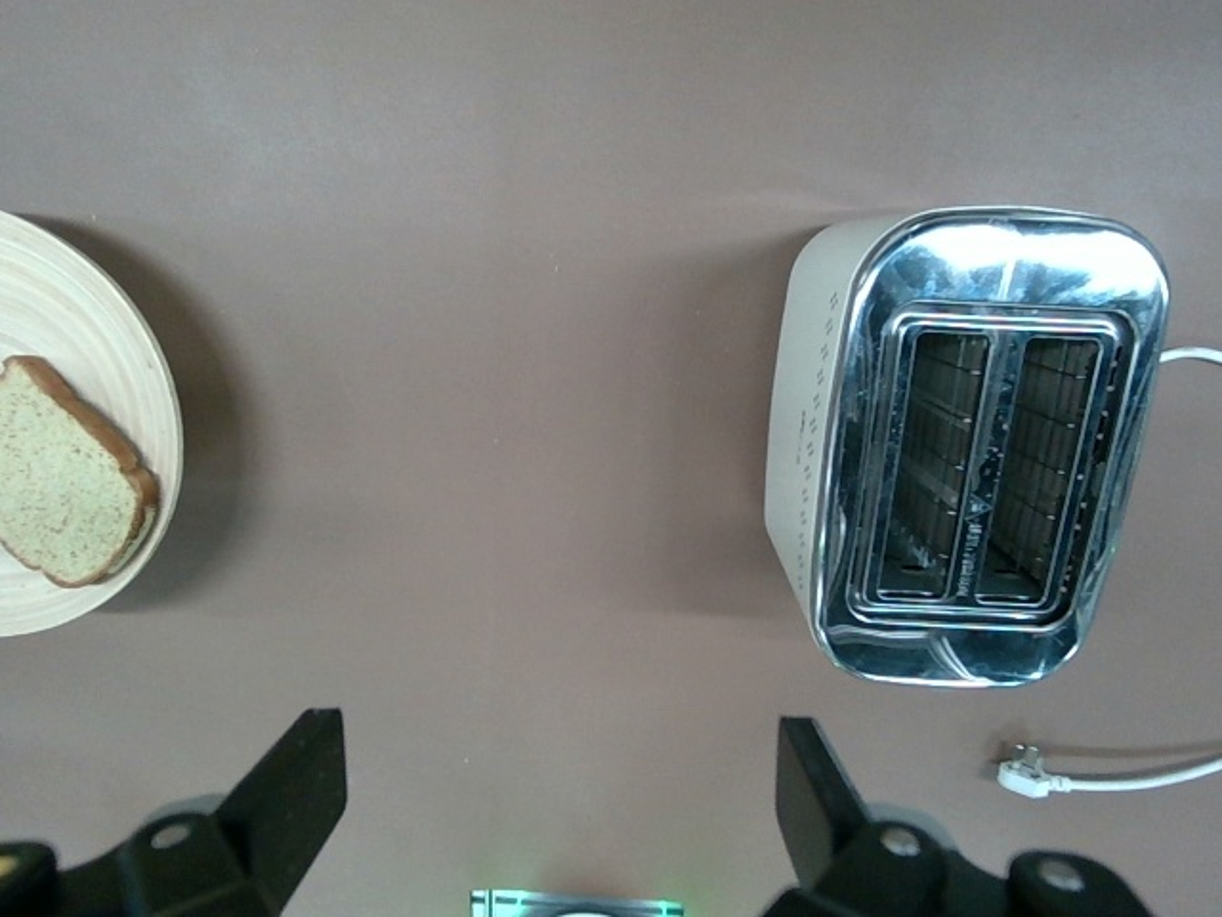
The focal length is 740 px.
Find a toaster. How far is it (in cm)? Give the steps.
Pixel: (969, 348)
Endpoints: (914, 681), (992, 208)
Span in pixels = √((992 − 914)² + (681 − 208)²) = 479 px
Physical span ≈ 24.3 cm
Distance = focal length × physical span ÷ span in pixels = 740 × 24.3 ÷ 479 = 37.5 cm
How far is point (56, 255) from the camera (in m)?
0.496
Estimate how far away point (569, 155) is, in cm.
49.7
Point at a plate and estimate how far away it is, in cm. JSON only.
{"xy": [65, 314], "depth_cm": 51.6}
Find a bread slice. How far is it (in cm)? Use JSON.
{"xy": [79, 495], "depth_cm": 53.3}
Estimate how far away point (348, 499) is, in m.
0.571
